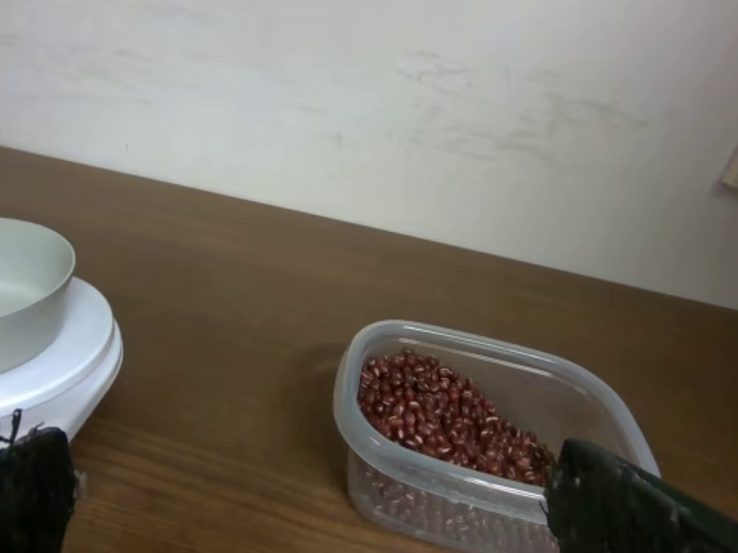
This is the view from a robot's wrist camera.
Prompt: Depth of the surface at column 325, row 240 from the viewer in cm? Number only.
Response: 58.2

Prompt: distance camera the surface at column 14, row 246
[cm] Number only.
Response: 30.4

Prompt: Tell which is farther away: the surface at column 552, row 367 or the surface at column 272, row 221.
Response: surface at column 272, row 221

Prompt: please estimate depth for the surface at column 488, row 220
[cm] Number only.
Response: 62.7

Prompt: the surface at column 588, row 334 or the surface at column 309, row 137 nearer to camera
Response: surface at column 588, row 334

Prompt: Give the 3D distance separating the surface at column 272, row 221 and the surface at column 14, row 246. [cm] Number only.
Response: 31.5

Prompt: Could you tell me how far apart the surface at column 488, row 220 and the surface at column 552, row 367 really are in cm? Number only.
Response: 33.3

